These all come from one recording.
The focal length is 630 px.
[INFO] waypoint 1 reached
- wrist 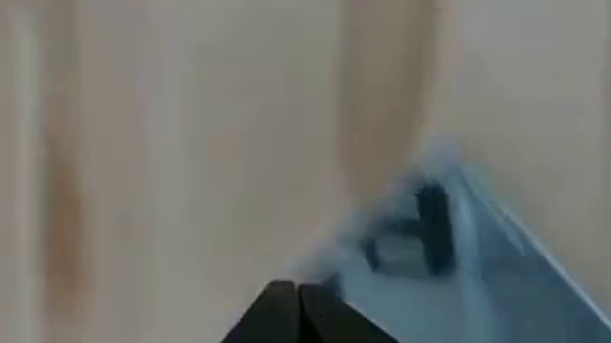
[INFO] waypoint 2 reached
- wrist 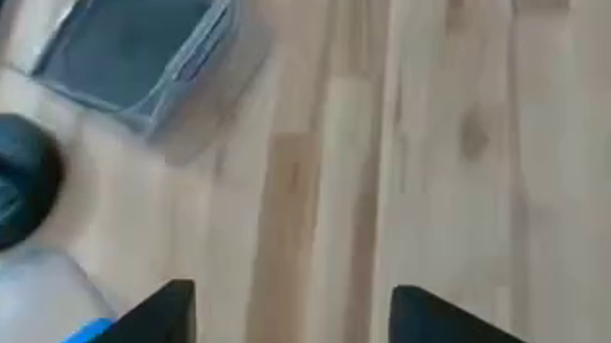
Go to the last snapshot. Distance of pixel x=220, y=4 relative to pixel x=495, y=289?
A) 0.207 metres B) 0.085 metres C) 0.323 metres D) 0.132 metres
C
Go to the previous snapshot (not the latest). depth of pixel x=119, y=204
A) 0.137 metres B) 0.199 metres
B
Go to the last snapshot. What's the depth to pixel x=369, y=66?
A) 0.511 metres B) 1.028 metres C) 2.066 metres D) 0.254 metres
A
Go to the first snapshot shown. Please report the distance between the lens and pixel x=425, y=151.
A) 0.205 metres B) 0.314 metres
A
